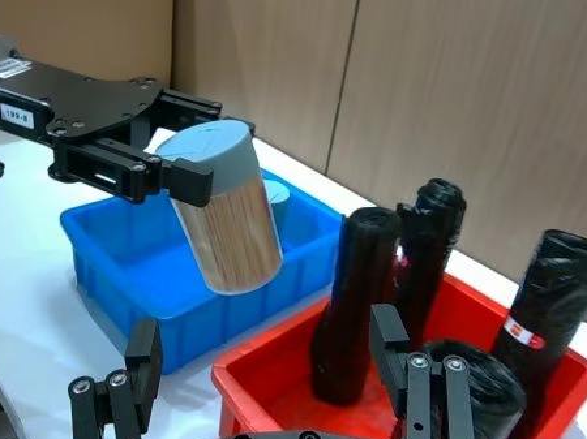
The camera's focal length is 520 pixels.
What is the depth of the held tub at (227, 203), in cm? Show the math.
Physical span ~ 9.1 cm
Edges: (199, 125), (250, 291)
Apparent span = sqrt((250 - 199)**2 + (291 - 125)**2) = 174 px
Depth = focal length * physical span / apparent span = 520 * 9.1 / 174 = 27.2 cm
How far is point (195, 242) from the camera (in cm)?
26.4
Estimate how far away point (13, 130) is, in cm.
27.0
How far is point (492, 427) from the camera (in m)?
0.227
